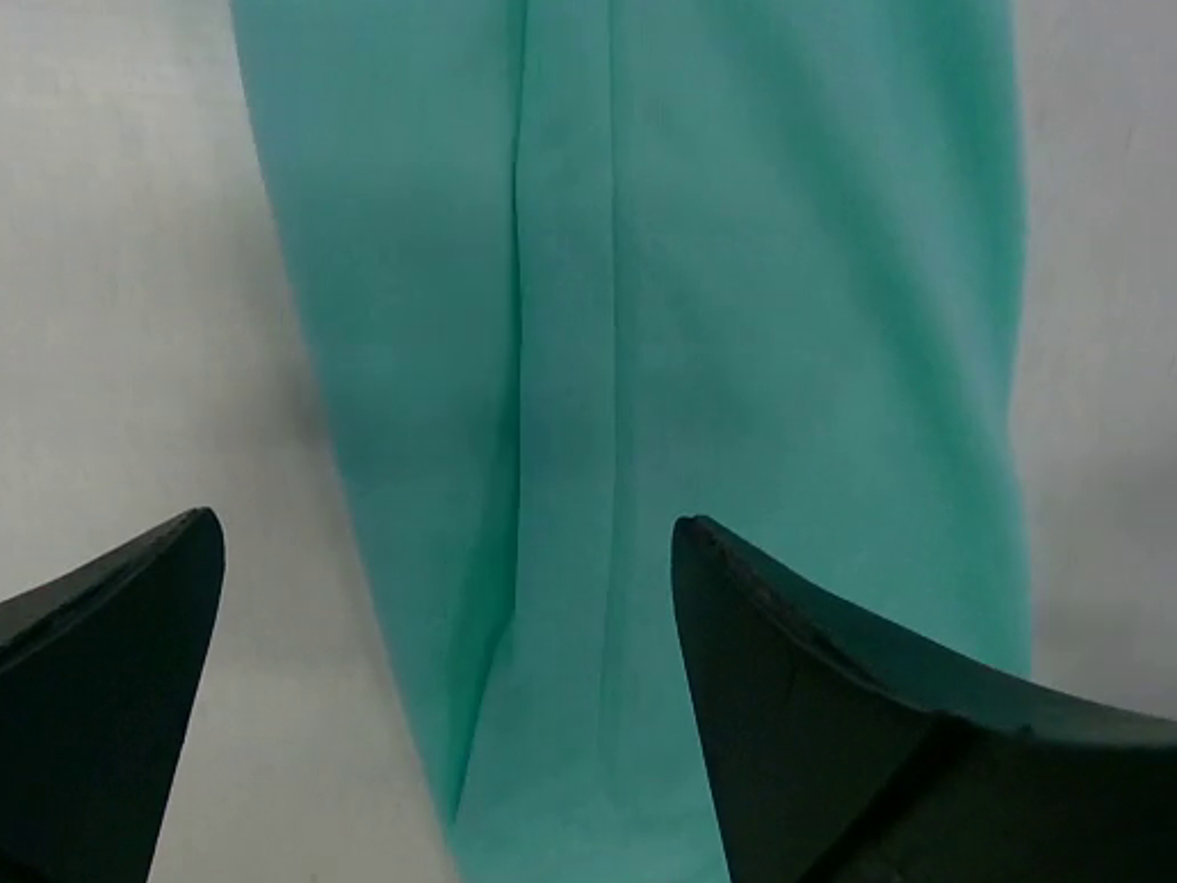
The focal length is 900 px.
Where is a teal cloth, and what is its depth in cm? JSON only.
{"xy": [637, 154], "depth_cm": 23.0}
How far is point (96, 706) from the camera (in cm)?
10.1
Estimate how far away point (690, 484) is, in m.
0.26
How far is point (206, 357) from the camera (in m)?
0.23
